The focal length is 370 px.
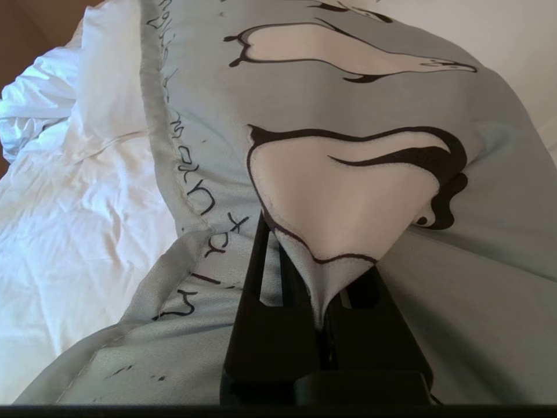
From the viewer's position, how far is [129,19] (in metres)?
0.862

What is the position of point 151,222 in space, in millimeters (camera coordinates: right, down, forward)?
(-246, 26, 727)

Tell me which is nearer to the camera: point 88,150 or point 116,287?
point 116,287

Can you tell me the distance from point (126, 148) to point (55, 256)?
0.304 m

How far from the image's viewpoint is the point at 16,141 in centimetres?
114.9

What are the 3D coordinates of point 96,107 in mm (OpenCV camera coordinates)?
(-445, -248, 912)

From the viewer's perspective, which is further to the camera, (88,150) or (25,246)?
(88,150)

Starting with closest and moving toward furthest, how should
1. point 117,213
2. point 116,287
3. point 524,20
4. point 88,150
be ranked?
1. point 524,20
2. point 116,287
3. point 117,213
4. point 88,150

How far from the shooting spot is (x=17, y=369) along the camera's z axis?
609 mm

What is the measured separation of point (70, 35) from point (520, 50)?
255.5 cm

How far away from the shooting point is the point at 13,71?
2031 millimetres

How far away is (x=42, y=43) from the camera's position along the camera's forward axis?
224.8cm

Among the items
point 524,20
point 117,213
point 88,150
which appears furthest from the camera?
point 88,150

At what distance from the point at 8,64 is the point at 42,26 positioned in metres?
0.400

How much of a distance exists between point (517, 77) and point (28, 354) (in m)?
0.851

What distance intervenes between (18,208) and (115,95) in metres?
0.375

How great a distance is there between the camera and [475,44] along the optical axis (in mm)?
500

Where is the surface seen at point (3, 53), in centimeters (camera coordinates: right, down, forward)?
(-148.3, -83.7, 199.3)

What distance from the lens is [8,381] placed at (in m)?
0.600

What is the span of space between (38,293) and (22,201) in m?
0.342

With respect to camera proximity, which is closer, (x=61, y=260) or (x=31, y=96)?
(x=61, y=260)

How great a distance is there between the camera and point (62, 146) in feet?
3.363

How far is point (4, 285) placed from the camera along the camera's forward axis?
75.2 centimetres
